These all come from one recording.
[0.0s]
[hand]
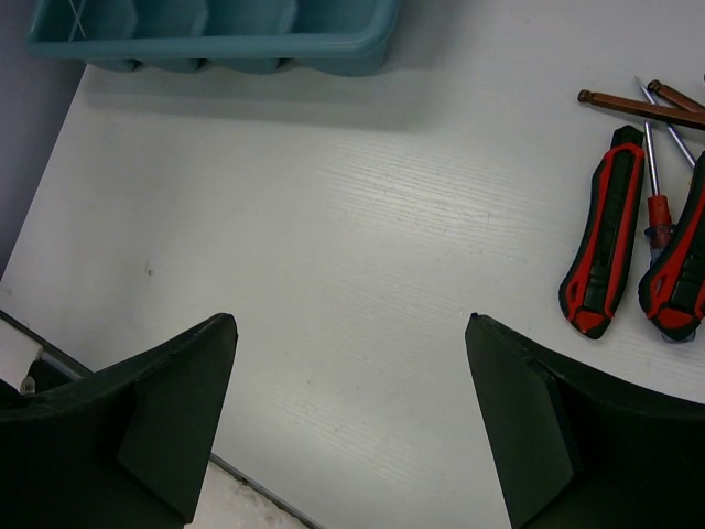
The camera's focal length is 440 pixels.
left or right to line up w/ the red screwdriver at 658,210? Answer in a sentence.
The red screwdriver at 658,210 is positioned to the gripper's right.

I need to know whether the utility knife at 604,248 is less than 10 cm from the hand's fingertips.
No.

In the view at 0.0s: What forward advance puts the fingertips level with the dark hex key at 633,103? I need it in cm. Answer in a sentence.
The along-axis distance from the fingertips to the dark hex key at 633,103 works out to 22.3 cm.

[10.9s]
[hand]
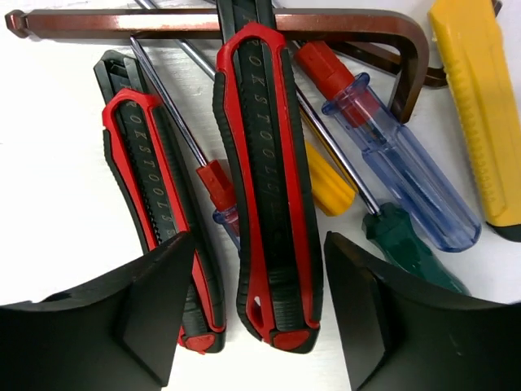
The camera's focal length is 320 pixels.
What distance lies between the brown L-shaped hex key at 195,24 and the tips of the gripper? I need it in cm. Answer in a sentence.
The brown L-shaped hex key at 195,24 lies roughly 9.4 cm from the fingertips.

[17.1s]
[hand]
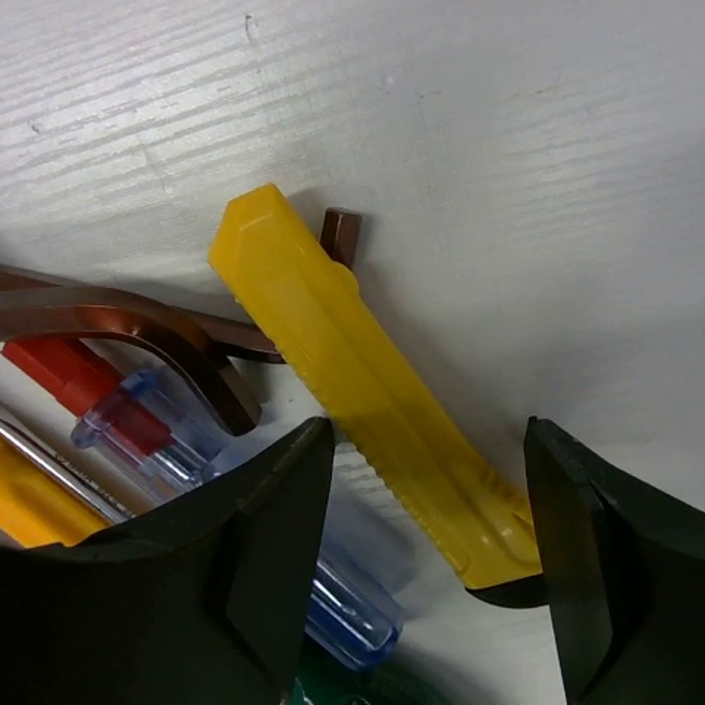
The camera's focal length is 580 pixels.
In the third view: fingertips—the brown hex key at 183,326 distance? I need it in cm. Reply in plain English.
Straight-line range from the fingertips to the brown hex key at 183,326: 6.4 cm.

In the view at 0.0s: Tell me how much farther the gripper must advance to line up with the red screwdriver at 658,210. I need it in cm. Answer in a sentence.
Measured along the approach axis, the fingertips are short of the red screwdriver at 658,210 by 14.6 cm.

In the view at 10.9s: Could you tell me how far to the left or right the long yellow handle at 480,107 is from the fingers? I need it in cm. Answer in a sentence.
To be in line with the long yellow handle at 480,107, the fingertips should slide 9.4 cm right.

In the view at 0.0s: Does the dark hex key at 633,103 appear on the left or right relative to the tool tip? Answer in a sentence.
For alignment with the dark hex key at 633,103, the direction of travel is right.

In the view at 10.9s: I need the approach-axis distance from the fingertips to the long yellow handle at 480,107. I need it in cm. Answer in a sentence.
The remaining forward travel before the fingers are even with the long yellow handle at 480,107 is 3.4 cm.

